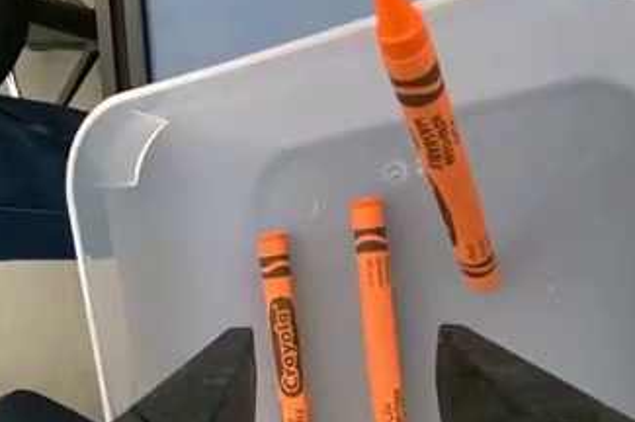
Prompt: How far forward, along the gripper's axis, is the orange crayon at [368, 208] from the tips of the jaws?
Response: About 65 mm, forward only.

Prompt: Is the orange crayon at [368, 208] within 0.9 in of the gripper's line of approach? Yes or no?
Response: Yes

